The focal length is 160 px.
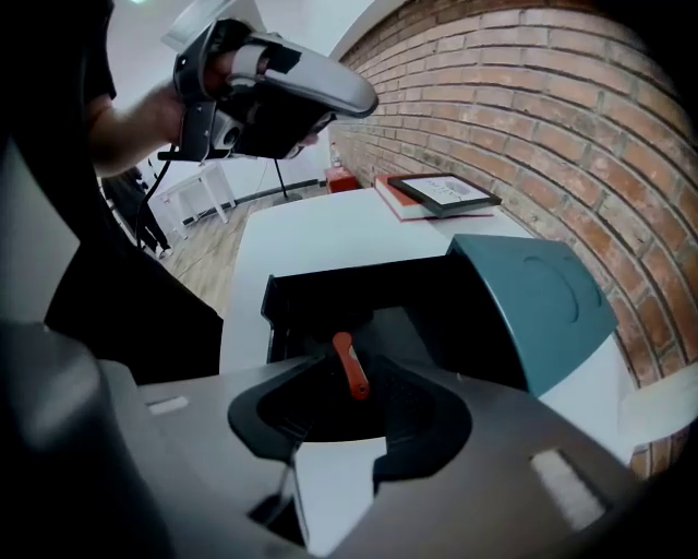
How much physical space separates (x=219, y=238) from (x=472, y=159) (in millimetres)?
2107

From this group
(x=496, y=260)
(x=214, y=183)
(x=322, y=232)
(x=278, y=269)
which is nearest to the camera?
(x=496, y=260)

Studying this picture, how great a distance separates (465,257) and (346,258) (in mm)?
148

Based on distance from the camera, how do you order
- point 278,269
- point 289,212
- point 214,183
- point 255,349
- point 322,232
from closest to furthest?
point 255,349 → point 278,269 → point 322,232 → point 289,212 → point 214,183

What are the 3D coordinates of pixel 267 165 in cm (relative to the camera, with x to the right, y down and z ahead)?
(-111.8, -145.0, 177.9)

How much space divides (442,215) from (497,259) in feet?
0.412

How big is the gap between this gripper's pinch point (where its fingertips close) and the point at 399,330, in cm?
7.9

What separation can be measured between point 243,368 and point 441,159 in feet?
2.361

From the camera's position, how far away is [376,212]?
30.8 centimetres

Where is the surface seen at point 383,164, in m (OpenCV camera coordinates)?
(0.174, -0.636, 0.825)

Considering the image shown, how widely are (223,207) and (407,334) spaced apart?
2831mm

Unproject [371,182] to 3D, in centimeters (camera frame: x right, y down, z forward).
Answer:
(12.9, -64.9, 105.4)

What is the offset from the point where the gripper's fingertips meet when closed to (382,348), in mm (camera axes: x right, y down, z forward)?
(36, 18, 45)

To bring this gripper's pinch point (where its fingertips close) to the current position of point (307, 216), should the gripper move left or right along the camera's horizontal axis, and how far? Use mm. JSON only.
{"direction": "left", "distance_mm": 83}

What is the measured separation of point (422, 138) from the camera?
489 mm

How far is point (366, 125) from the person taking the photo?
822 millimetres

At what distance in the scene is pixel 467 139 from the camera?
1.085 feet

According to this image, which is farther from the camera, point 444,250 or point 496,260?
point 444,250

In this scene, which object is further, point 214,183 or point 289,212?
point 214,183

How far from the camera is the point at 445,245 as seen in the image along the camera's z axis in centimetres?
24.3

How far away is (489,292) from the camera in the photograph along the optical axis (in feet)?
0.343

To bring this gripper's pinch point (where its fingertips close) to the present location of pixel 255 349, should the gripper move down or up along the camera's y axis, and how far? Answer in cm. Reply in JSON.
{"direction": "down", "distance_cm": 2.4}

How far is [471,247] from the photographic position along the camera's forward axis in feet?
0.444

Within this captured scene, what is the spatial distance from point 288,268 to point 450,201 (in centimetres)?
28.3

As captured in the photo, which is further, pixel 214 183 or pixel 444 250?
pixel 214 183

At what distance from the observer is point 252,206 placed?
6.158 feet

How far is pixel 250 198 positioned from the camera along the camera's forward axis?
1997 millimetres
